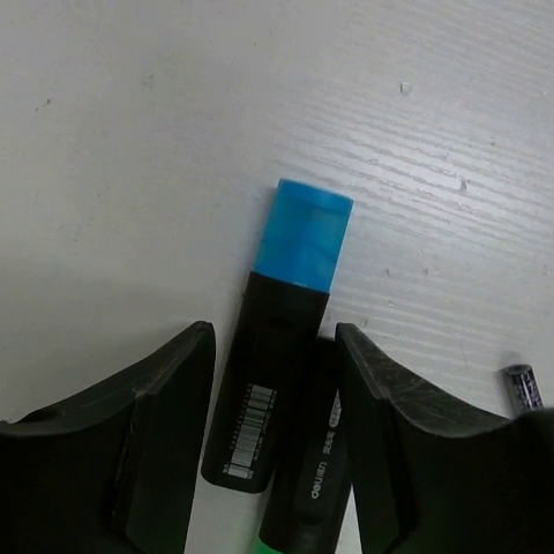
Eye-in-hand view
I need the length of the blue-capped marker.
10.3 centimeters
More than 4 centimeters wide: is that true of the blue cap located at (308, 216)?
No
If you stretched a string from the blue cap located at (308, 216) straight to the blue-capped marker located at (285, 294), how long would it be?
2.6 centimeters
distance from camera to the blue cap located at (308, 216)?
14.5 centimeters
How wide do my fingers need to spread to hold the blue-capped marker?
2.6 centimeters
